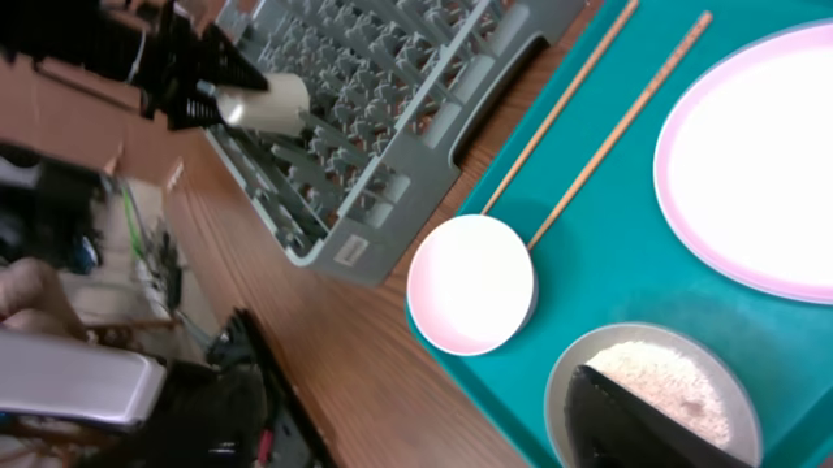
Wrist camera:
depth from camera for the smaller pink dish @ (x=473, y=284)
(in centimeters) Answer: 39.4 cm
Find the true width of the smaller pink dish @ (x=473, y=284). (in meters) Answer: 0.120 m
